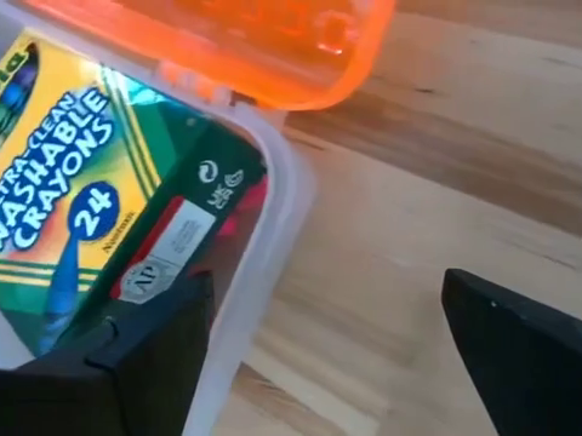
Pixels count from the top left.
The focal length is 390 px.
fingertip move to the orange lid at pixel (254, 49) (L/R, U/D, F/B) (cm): 2.5 left, 6.3 up, 5.0 forward
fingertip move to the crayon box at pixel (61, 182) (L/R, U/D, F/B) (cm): 7.4 left, 2.8 up, 0.6 forward
